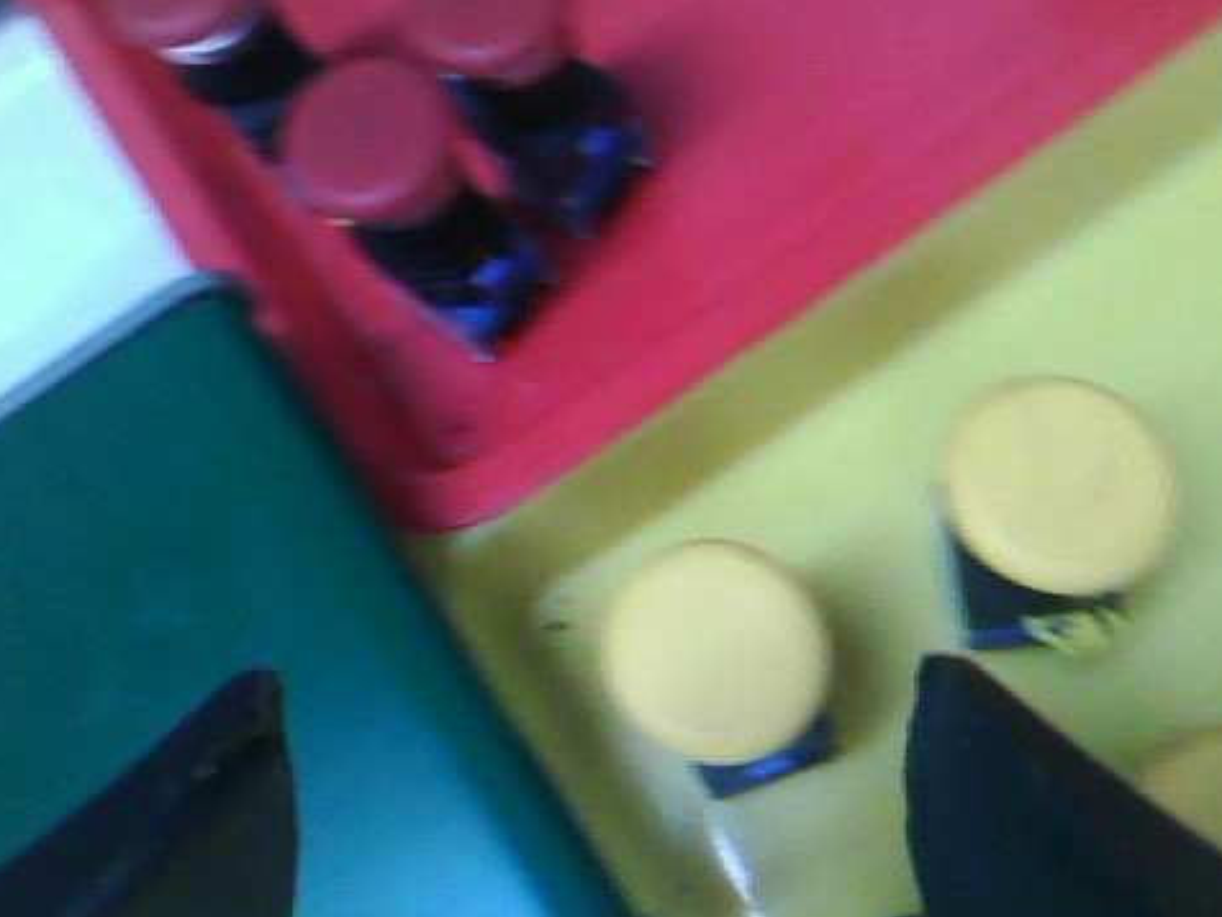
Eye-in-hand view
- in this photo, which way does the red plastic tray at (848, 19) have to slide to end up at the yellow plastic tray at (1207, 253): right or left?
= right
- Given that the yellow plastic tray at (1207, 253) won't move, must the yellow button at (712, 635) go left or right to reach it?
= right
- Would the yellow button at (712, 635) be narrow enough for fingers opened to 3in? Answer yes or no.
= Yes
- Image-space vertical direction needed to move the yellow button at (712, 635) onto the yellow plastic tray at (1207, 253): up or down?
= up
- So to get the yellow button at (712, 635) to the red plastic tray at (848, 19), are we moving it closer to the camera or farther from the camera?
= farther
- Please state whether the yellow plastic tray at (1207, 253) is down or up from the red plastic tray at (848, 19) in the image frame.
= down
